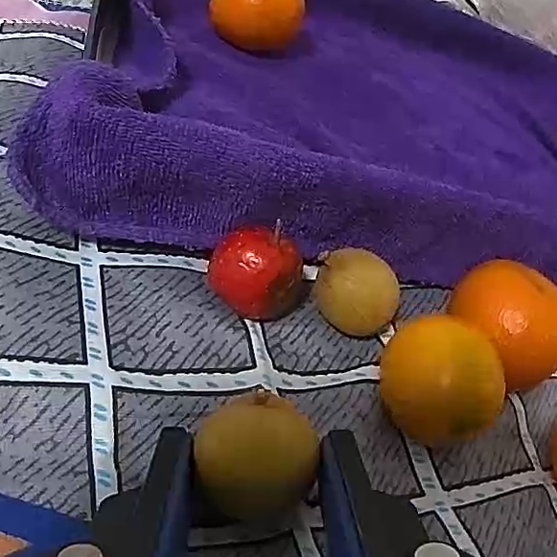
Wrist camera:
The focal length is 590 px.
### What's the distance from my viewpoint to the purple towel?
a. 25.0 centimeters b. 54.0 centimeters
a

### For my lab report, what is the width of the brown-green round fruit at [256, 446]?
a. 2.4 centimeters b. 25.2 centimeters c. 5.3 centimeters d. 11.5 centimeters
a

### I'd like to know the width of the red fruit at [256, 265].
2.6 centimeters

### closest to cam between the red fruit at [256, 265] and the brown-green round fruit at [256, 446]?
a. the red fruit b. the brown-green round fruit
b

